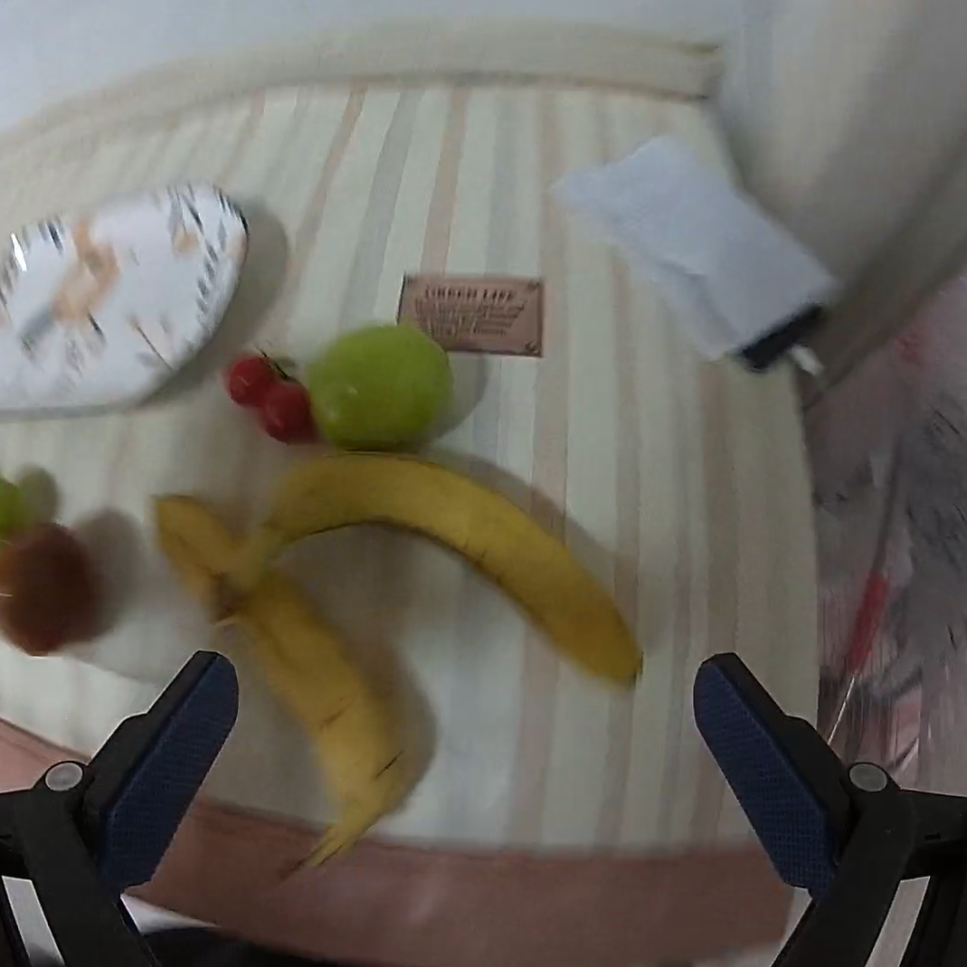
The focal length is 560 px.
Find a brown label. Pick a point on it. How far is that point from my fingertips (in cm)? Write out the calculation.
Where the fingertips would meet: pixel (469, 653), depth ≈ 12.9 cm
Brown label: pixel (469, 315), depth ≈ 27.8 cm
Forward = object depth - fingertip depth = 27.8 - 12.9 = 14.9 cm
Right of the fingertips ≈ 0.2 cm
Down from the fingertips ≈ -13.1 cm
Distance = sqrt(forward^2 + right^2 + down^2) = sqrt(14.9^2 + 0.2^2 + (-13.1)^2) = 19.8 cm
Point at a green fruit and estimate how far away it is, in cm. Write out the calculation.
Pixel: (379, 388)
Opposite edges: (311, 401), (450, 374)
Span in pixels = sqrt((450 - 311)^2 + (401 - 374)^2) = 142 px
True span ≈ 6.1 cm
Depth = focal length * true span / span in pixels = 560 * 6.1 / 142 = 24.1 cm
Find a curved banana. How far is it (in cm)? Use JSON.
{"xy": [324, 494], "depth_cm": 22.5}
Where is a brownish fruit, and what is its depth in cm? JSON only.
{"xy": [42, 592], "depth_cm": 20.4}
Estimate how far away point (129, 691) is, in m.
0.23
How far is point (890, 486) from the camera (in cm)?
35.2
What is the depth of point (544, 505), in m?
0.25
